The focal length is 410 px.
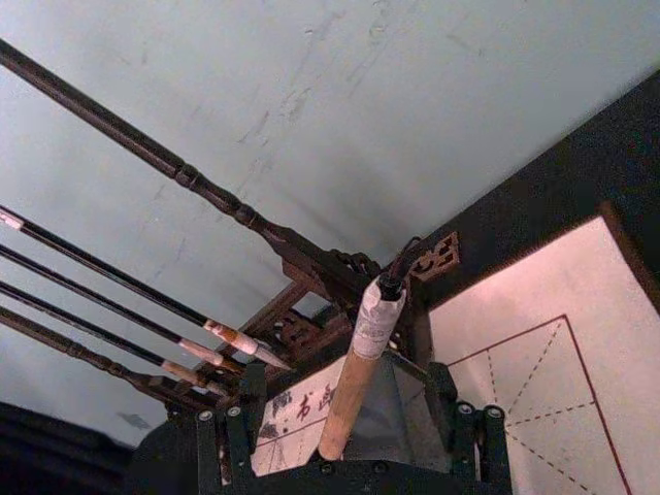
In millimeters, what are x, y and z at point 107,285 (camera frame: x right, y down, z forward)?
(-278, 47, 511)

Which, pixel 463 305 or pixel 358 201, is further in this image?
pixel 358 201

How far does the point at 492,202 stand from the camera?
0.328 meters

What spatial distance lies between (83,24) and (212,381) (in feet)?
0.995

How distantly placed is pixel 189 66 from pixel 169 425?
68.8 cm

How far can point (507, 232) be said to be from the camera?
0.293 m

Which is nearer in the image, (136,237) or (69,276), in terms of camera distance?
(136,237)

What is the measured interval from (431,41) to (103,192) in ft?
1.095

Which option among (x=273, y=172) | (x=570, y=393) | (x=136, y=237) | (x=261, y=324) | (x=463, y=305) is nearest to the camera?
(x=570, y=393)

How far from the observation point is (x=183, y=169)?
0.231 meters

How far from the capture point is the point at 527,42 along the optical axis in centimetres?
26.7

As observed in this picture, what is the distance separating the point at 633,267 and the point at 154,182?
37.7 centimetres

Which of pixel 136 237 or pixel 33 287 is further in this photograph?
pixel 33 287

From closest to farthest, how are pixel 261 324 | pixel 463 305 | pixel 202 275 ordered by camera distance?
pixel 463 305 → pixel 261 324 → pixel 202 275

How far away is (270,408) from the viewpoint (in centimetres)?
44.5

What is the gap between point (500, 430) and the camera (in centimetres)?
12.9

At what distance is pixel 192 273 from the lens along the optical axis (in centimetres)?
47.6

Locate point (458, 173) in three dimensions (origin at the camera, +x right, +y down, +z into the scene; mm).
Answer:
(110, -62, 340)

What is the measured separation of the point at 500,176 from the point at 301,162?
0.168m

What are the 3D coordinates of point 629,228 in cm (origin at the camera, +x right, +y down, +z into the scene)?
(16.4, -1.1, 21.9)

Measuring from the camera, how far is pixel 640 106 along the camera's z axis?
25.8 cm

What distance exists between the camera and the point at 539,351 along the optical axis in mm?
222

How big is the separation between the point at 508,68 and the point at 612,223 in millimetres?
128
